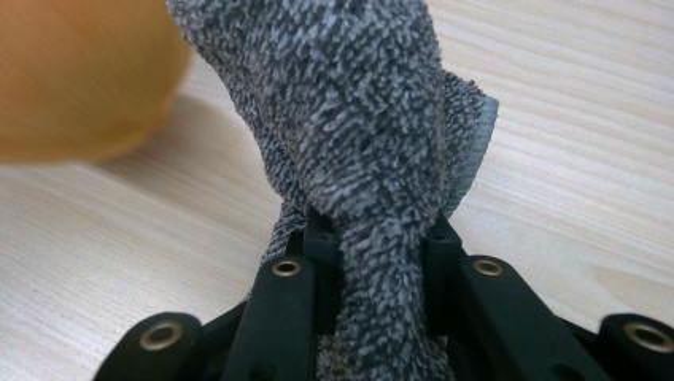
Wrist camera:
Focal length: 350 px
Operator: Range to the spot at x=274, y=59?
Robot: Around 2.7 inches.
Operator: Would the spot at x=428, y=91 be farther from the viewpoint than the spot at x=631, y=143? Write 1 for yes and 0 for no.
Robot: 0
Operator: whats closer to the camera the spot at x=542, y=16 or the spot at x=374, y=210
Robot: The spot at x=374, y=210.
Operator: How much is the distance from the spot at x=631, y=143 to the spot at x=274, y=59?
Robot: Around 7.7 inches.
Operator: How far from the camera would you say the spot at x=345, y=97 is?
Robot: Around 2.7 inches.
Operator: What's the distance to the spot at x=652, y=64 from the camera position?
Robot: Around 7.6 inches.
